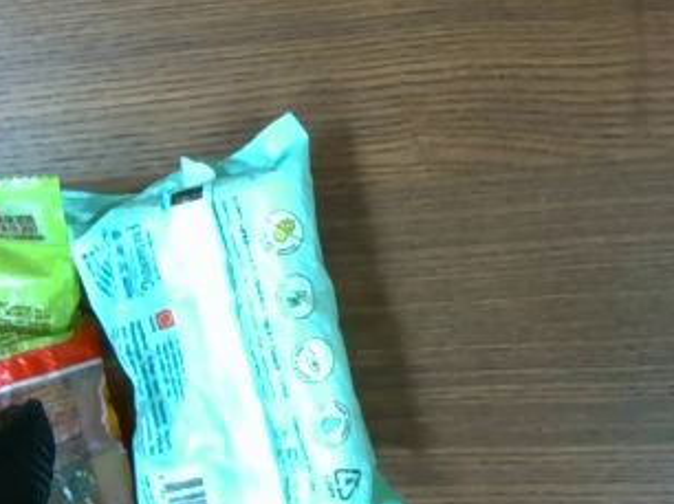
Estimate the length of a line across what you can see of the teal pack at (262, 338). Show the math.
Actual size ≈ 6.5 cm
Edges: (126, 373), (337, 319)
Apparent size = √((337 − 126)² + (373 − 319)²) = 218 px
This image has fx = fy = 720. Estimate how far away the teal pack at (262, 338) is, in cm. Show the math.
Distance from the camera = focal length × actual size ÷ apparent size = 720 × 6.5 ÷ 218 = 21.5 cm
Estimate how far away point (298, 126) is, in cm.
21.6
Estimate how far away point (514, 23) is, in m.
0.234
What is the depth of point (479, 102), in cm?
23.4
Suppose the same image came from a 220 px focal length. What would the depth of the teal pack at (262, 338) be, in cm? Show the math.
Distance from the camera = focal length × actual size ÷ apparent size = 220 × 6.5 ÷ 218 = 6.6 cm
